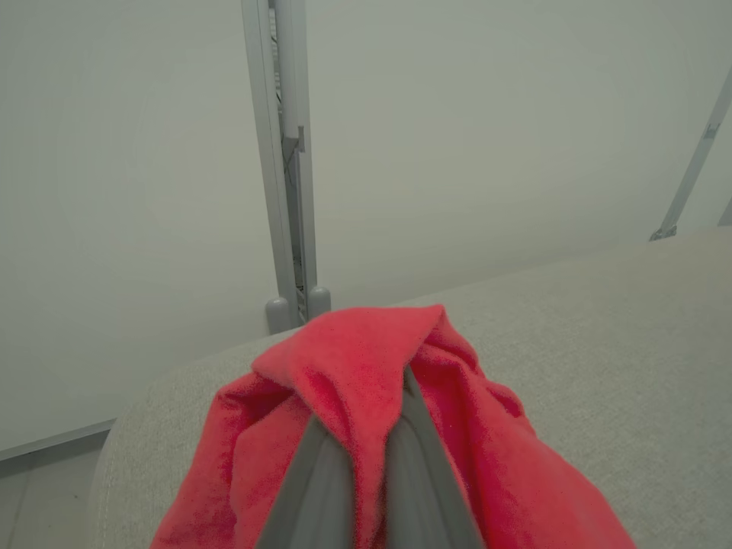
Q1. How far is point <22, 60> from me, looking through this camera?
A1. 356 mm

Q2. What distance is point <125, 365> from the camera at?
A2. 584 mm

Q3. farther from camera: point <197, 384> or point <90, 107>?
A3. point <90, 107>

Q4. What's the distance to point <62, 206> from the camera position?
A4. 437 mm

